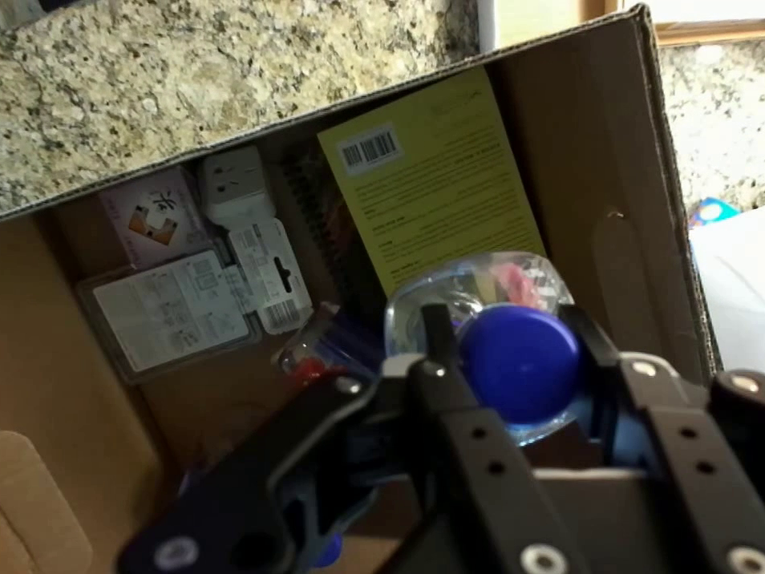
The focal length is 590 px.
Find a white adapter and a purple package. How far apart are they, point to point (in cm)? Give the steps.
White adapter: at (232, 181), depth ≈ 44.6 cm
Purple package: at (151, 207), depth ≈ 42.9 cm
Difference in the image plane ≈ 5.9 cm
Depth difference = 44.6 - 42.9 = 1.7 cm
Straight-line distance = √(difference in the image plane² + depth difference²) = √(5.9² + 1.7²) = 6.1 cm
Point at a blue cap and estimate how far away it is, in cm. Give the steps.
Position in the image: (517, 343)
Edge pixels: (520, 306), (520, 424)
Apparent span = 424 - 306 = 118 px
Real span ≈ 2.9 cm
Distance from the camera = focal length · real span / apparent span = 590 · 2.9 / 118 = 14.5 cm
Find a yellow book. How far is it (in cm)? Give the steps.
Position in the image: (421, 161)
Edge pixels: (352, 215), (513, 159)
Apparent span = √((513 - 352)² + (215 - 159)²) = 170 px
Real span ≈ 13.9 cm
Distance from the camera = focal length · real span / apparent span = 590 · 13.9 / 170 = 48.2 cm
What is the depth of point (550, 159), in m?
0.422
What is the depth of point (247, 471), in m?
0.094
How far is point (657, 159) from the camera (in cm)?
27.1
